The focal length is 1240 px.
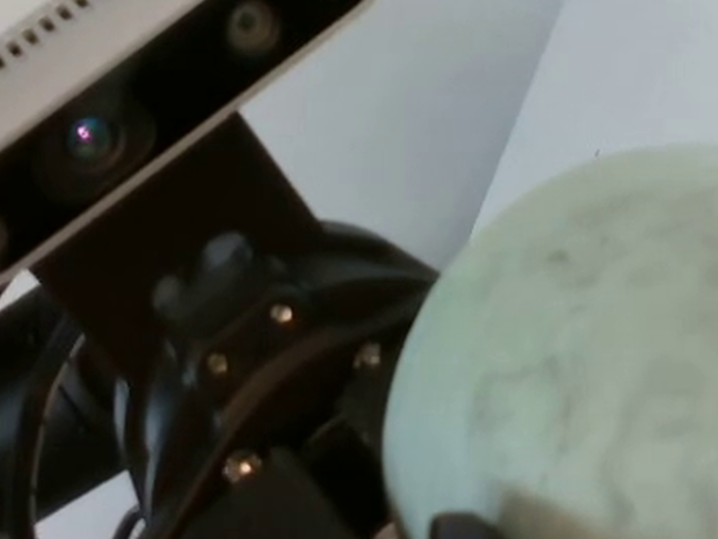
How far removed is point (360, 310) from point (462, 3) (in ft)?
3.145

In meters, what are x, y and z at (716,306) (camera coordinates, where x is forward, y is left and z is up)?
(0.106, -0.031, -0.003)

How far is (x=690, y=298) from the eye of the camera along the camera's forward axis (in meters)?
0.109

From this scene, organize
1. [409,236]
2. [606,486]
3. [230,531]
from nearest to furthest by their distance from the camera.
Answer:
[606,486], [230,531], [409,236]

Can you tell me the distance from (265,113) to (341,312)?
92.4 cm

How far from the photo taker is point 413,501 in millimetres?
135

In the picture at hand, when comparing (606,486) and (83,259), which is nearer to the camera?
(606,486)

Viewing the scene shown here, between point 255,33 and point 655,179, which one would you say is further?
point 255,33

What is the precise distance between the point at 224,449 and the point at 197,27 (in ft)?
0.215

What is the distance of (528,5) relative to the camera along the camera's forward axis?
1.111m

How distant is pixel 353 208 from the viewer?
3.730 feet

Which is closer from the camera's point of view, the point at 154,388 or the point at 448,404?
the point at 448,404

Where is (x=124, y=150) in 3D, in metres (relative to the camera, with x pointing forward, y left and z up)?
(0.198, 0.037, 0.019)

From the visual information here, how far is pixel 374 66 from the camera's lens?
1.107 metres

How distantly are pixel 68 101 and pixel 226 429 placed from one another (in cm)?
5.6

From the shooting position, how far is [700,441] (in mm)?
99

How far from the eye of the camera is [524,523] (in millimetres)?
112

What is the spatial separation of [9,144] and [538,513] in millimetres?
111

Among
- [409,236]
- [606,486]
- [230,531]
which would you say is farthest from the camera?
[409,236]

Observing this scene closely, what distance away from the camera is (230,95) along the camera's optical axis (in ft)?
0.664

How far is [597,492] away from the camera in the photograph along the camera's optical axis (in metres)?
0.105

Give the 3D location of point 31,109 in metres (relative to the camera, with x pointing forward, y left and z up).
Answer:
(0.186, 0.049, 0.024)
